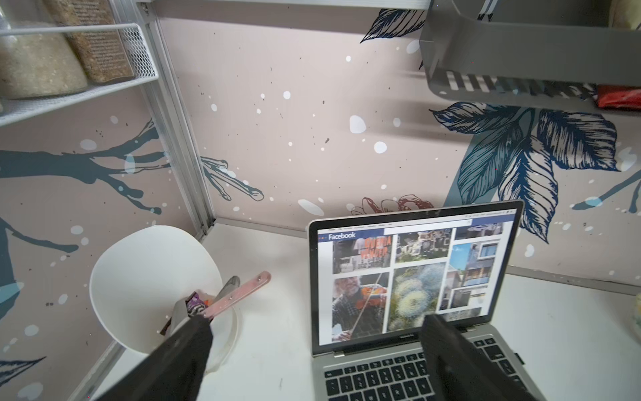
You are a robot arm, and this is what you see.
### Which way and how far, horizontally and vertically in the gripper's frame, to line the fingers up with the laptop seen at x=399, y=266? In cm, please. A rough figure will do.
Move 11 cm to the right and 13 cm down.

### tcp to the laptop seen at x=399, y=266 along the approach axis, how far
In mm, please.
About 169 mm along the axis.

